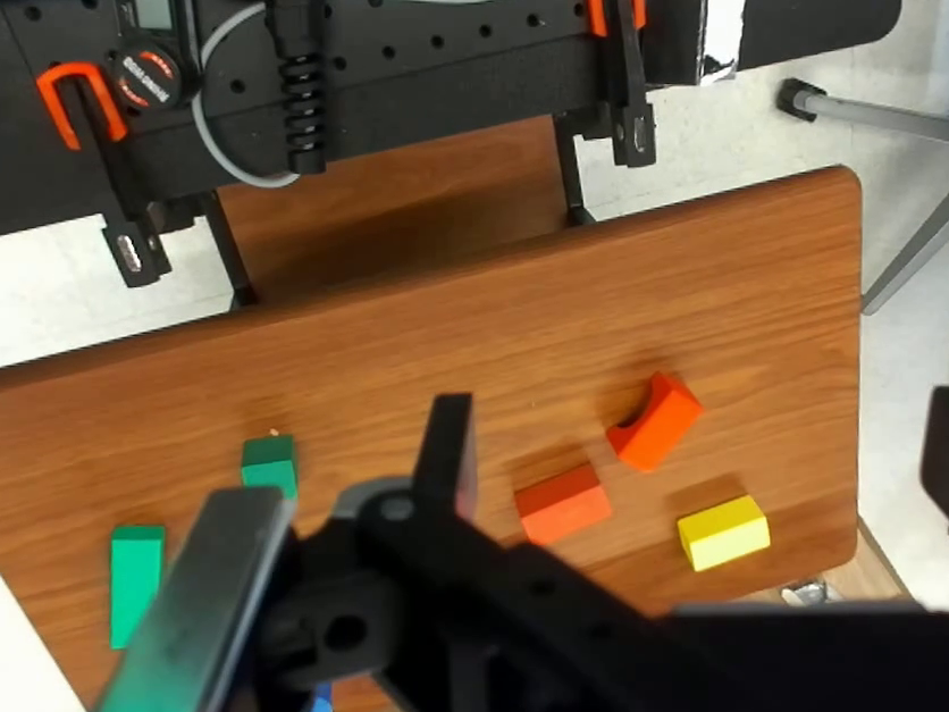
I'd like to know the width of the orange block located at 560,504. It measures about 3.9 centimetres.
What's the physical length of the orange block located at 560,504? Estimated 6.0 centimetres.
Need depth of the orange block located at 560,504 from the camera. It's roughly 57.4 centimetres from the lens.
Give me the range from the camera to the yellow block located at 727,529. Around 62.4 centimetres.
